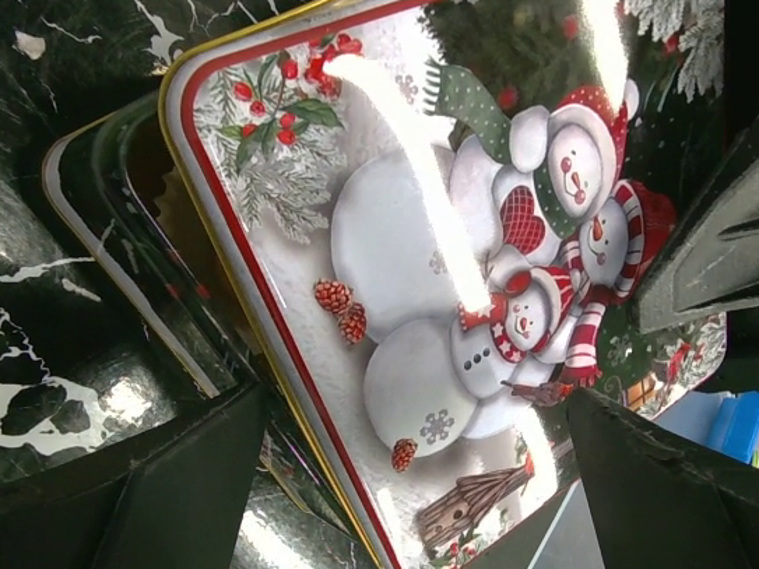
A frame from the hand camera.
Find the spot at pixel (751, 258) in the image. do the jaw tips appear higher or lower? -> lower
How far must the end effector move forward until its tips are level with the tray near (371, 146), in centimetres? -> 2.4 centimetres
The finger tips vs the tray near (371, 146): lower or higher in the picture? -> lower
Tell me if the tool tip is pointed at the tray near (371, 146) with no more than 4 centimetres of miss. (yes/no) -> no
